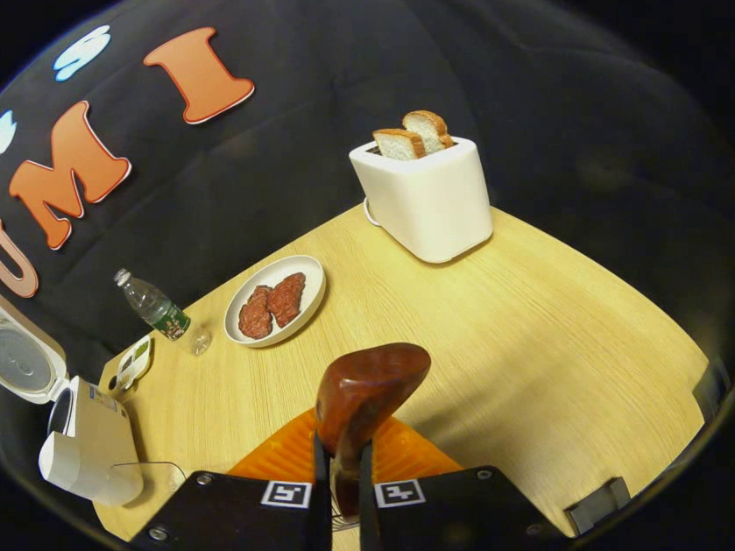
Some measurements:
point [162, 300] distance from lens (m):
0.375
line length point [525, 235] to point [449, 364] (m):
0.241
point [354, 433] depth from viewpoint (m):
0.087
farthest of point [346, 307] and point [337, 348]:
point [346, 307]
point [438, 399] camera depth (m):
0.236
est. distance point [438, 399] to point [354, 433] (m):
0.179
